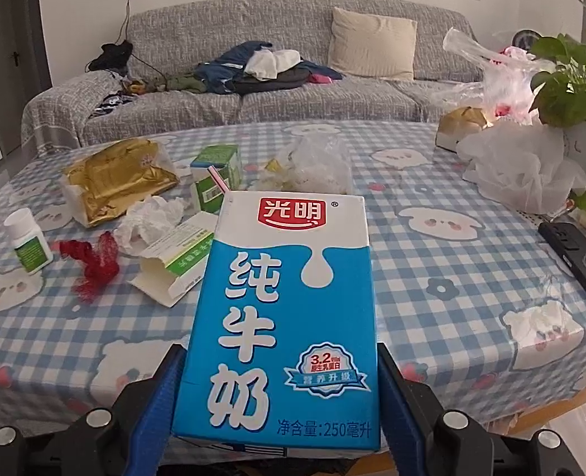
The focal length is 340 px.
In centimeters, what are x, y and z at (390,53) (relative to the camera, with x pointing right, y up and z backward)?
(47.3, 89.8, -145.3)

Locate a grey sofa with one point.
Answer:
(216,26)

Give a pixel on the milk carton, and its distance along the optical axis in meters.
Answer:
(280, 316), 0.113 meters

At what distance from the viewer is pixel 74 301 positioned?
0.924 ft

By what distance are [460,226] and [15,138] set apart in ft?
12.41

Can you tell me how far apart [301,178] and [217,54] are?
4.859ft

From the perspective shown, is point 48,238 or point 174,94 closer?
point 48,238

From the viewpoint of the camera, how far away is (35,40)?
2380mm

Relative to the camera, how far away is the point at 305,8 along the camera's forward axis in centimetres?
149.0

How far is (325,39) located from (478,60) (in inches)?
50.96

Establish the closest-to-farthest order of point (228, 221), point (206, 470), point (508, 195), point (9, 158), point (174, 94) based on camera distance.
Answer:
point (228, 221) → point (206, 470) → point (508, 195) → point (174, 94) → point (9, 158)

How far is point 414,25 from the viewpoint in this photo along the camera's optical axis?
1.47 metres

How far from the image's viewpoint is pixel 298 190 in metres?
0.36

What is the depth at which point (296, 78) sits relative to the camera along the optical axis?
4.151ft

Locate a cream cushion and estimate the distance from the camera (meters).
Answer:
(370,41), 1.435 meters

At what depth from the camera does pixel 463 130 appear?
1.805 ft

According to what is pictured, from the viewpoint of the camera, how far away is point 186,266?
0.945 ft

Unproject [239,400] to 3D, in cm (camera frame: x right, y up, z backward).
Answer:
(-1.6, -4.8, -9.3)

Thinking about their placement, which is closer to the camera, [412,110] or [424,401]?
[424,401]

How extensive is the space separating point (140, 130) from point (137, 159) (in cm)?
79.9
